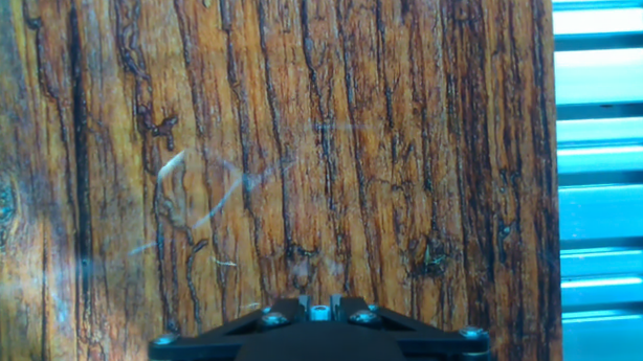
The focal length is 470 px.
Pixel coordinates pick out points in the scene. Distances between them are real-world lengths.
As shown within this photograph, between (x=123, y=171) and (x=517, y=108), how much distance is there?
22.6cm

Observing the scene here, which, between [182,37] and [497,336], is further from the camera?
[497,336]

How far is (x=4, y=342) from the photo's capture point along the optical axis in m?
0.275

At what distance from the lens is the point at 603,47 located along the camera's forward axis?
268 millimetres

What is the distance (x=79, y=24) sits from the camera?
26.0 cm

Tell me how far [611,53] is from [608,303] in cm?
14.7

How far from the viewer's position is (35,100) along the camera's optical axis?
263mm

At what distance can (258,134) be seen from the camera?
0.267 meters

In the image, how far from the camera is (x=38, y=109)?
0.264 m

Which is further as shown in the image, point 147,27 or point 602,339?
point 602,339

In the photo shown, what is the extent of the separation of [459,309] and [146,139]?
20.4 cm

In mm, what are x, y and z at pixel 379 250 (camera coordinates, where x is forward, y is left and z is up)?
(275, -34, -41)

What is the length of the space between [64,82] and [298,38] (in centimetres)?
13.1

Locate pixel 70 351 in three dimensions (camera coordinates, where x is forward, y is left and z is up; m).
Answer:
(0.277, 0.144, -0.098)

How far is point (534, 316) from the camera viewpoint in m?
0.281

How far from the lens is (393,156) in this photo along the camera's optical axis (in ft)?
0.886

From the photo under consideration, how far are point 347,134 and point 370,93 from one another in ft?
0.087

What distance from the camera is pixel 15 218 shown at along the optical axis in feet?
0.882

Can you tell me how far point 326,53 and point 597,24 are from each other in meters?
0.155

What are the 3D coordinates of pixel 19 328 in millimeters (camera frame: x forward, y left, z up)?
(274, 172, -84)
